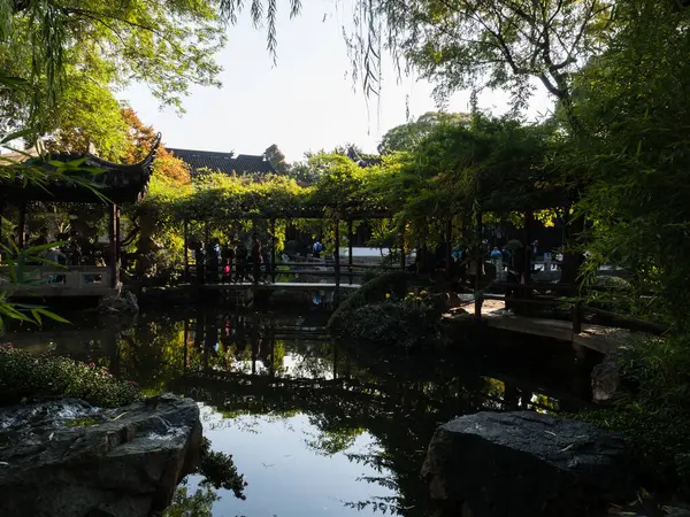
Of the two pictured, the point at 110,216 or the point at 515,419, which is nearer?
the point at 515,419

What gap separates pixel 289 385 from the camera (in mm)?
7375

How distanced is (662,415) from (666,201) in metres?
1.61

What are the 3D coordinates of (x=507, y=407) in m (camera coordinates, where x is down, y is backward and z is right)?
(1.77, -6.35, 1.94)

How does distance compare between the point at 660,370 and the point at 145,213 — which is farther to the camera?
the point at 145,213

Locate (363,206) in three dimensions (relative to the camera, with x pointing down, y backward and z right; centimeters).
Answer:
(-126, -1284, 46)

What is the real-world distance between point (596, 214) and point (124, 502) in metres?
3.76

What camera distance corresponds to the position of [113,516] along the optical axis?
3514mm

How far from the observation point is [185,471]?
4.45 meters

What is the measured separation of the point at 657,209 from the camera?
277 cm

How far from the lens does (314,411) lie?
625cm

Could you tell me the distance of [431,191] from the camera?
912 centimetres

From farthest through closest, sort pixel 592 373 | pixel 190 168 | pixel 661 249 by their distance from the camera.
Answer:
1. pixel 190 168
2. pixel 592 373
3. pixel 661 249

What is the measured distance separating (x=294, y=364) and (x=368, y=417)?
8.99 ft

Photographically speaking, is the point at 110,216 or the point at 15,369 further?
the point at 110,216

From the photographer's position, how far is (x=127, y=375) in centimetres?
738

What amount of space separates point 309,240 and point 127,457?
20525 mm

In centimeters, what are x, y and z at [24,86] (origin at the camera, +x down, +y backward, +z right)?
(-76, -237, -142)

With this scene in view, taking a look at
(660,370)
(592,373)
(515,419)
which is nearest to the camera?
(660,370)

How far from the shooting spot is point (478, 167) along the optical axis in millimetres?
7957

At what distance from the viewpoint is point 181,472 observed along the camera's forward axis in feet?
14.2

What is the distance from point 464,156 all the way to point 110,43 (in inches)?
300

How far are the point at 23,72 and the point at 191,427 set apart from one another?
18.3ft
